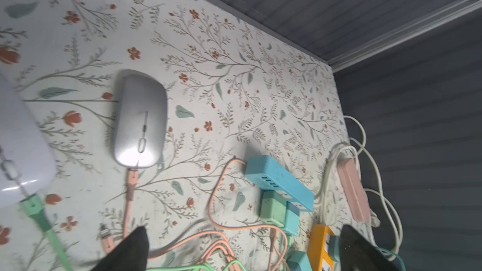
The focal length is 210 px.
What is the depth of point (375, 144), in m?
0.739
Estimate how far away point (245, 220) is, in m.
0.342
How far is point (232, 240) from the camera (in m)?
0.315
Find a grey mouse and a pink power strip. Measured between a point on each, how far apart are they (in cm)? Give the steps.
Grey mouse: pixel (139, 137), depth ~ 23.9 cm
Pink power strip: pixel (347, 169), depth ~ 60.4 cm
Difference across the image ~ 43.6 cm
Depth difference = 60.4 - 23.9 = 36.5 cm
Distance = sqrt(difference across the image**2 + depth difference**2) = sqrt(43.6**2 + 36.5**2) = 56.9 cm
